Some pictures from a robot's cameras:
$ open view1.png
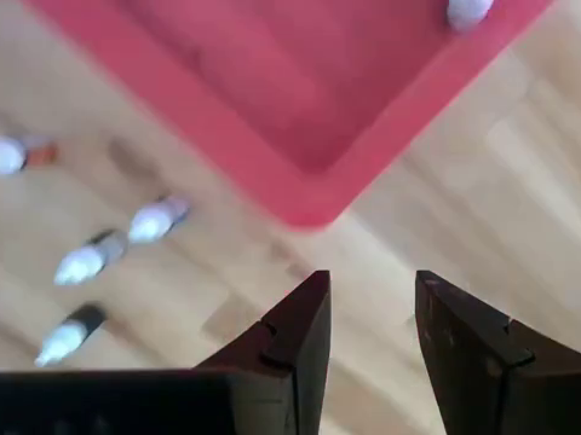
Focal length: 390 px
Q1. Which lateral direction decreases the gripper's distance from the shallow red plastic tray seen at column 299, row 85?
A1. Left

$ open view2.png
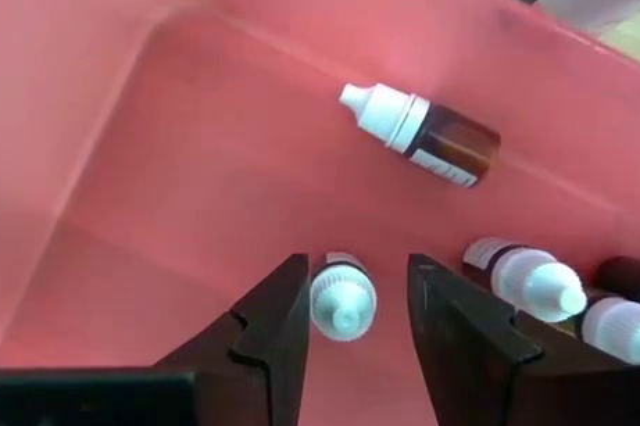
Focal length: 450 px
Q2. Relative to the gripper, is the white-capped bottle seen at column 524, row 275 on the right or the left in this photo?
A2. Right

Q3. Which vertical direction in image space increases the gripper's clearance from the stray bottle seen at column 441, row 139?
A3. Down

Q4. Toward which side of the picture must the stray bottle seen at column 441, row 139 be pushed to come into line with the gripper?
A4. Left

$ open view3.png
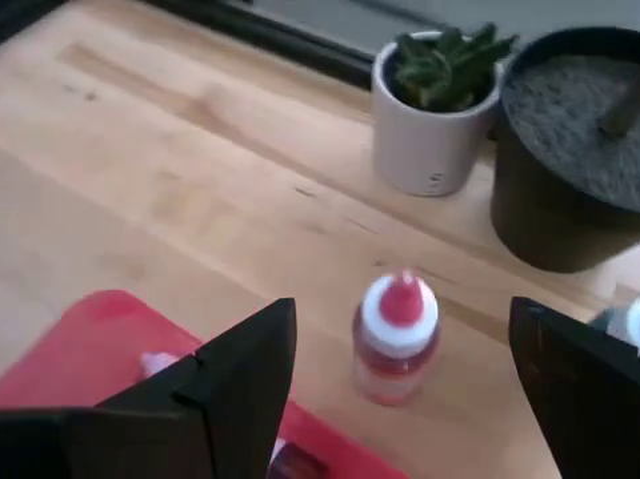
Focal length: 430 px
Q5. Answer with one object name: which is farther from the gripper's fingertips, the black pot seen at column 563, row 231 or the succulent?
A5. The succulent

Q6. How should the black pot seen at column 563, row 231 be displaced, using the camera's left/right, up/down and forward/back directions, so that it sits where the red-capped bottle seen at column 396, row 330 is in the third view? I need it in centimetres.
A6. Left: 8.6 cm; down: 3.6 cm; back: 6.4 cm

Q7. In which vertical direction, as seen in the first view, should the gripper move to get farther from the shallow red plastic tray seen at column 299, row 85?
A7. Down

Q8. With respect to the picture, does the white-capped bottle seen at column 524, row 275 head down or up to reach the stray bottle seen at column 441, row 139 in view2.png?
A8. Up

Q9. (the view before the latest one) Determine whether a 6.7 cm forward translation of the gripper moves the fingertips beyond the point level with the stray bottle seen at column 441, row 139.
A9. Yep

